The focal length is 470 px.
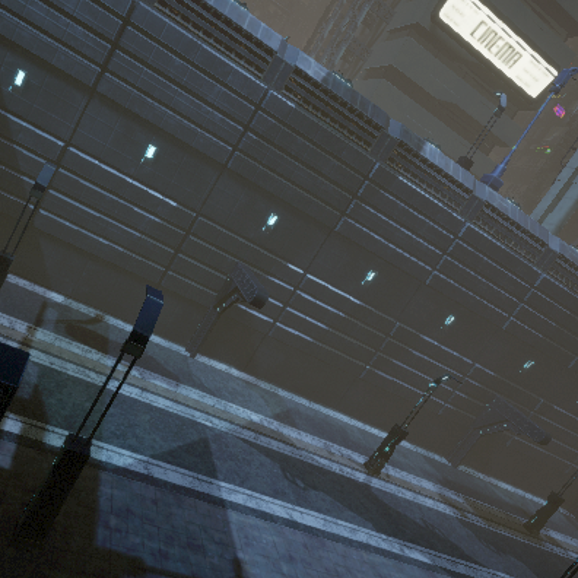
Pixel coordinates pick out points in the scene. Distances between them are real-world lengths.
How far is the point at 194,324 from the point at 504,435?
68.7 ft

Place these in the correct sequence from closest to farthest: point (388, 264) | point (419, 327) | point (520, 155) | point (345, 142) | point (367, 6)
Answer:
1. point (345, 142)
2. point (388, 264)
3. point (419, 327)
4. point (367, 6)
5. point (520, 155)

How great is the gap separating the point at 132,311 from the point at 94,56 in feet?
35.1

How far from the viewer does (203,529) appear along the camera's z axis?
40.4 ft

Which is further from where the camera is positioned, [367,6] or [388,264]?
[367,6]

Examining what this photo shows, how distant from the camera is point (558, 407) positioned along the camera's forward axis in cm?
3186

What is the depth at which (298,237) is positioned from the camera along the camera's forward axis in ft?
72.3

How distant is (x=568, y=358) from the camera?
3036 centimetres

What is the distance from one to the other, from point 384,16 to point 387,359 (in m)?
25.4

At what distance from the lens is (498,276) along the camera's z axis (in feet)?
86.6

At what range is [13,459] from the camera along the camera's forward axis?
10.3m

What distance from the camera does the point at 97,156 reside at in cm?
1795

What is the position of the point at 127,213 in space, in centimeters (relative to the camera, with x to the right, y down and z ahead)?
(-683, -319, 1878)

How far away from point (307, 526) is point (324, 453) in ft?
18.4

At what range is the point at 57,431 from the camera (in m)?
12.0

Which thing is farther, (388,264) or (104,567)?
(388,264)

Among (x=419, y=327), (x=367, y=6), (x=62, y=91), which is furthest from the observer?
(x=367, y=6)

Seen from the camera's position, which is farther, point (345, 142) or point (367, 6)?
point (367, 6)

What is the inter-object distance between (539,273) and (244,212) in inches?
656

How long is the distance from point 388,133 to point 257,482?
51.9 ft

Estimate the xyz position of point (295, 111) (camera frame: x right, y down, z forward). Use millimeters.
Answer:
(180, -7497, 19641)

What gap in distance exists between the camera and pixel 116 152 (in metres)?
18.0

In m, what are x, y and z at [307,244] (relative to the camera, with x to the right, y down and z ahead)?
(0.73, -2.14, 22.31)
